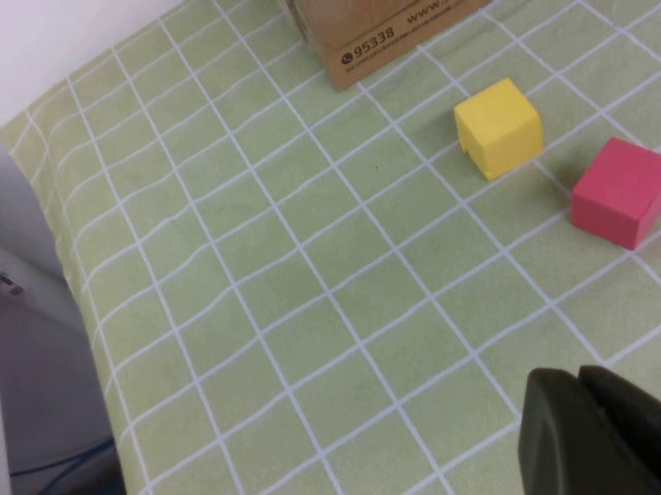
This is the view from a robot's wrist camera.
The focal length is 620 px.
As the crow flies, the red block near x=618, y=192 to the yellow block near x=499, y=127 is 7 cm.
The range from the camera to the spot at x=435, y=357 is 33 cm.
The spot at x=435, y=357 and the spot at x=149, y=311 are 19 cm apart.
